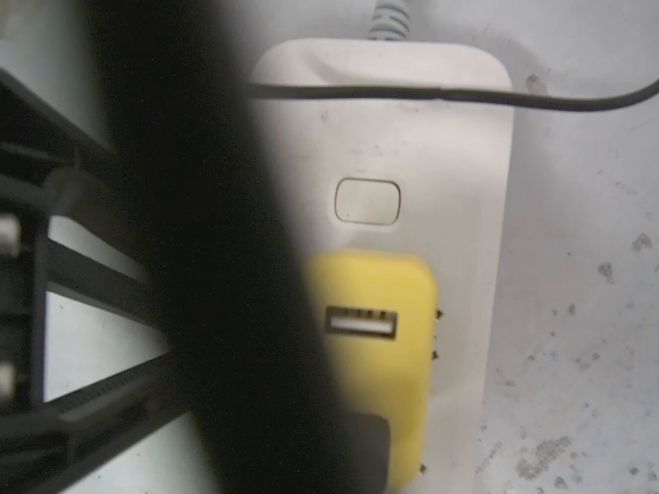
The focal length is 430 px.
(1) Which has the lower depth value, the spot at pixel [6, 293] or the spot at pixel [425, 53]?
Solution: spot at pixel [6, 293]
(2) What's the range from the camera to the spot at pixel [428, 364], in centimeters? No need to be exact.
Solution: 10
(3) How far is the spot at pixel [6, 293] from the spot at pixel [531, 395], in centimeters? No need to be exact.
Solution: 14
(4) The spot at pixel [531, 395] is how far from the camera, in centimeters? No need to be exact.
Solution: 13
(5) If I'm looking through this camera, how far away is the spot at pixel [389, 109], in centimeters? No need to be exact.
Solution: 12
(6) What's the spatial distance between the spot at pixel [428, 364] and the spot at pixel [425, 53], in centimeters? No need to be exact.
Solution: 8
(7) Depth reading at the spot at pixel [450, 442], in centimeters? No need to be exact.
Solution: 11
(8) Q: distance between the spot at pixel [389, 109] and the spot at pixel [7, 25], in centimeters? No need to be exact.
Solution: 14
